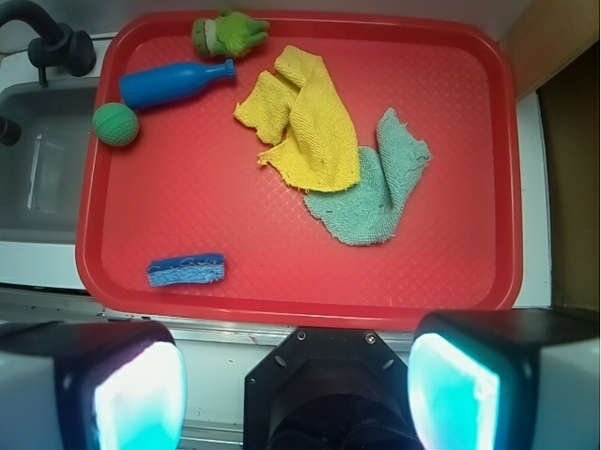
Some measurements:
Find the distance between the tray at pixel <187, 206> and the camera. Roughly is fine. Answer: Roughly 0.31m
How far does the camera sit from the pale blue cloth at pixel <376, 192>? Roughly is fine. Answer: Roughly 0.29m
How far is the yellow cloth at pixel <310, 117> from me, looking through this camera? Roughly is fine. Answer: Roughly 0.28m
Depth of point <59, 141> from the viewer? Roughly is fine. Answer: Roughly 0.34m
If I'm looking through this camera, how far away is point <466, 204>? Roughly is fine. Answer: Roughly 0.30m
Can you estimate how far point <393, 282> is from the tray at pixel <187, 206>? Roughly is fine. Answer: Roughly 0.21m
